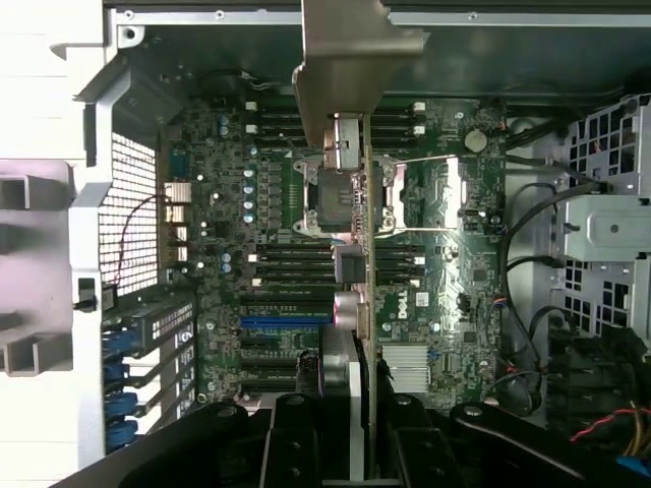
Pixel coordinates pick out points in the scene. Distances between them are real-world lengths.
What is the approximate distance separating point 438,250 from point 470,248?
1.16 inches

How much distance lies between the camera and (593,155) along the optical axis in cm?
33.9

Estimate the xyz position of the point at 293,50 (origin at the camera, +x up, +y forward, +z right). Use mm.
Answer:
(131, 262, -21)

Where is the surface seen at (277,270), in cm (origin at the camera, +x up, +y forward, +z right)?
(-2.1, 37.0, -4.4)

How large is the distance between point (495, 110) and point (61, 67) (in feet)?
1.357

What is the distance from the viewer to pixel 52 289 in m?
0.391

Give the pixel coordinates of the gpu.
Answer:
(346, 52)

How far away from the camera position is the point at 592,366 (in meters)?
0.296

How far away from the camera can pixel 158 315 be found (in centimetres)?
28.8

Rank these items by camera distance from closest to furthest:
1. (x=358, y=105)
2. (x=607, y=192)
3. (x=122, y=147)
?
(x=358, y=105) → (x=122, y=147) → (x=607, y=192)

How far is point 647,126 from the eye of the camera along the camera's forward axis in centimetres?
28.7

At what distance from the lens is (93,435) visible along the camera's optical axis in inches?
8.92

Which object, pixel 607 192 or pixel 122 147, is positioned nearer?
pixel 122 147

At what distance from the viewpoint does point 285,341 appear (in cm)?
37.5

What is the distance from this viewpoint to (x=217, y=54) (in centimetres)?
26.9

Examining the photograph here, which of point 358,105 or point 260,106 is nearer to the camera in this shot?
point 358,105

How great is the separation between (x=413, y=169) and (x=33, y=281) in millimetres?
384

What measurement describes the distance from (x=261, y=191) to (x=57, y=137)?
21.2cm
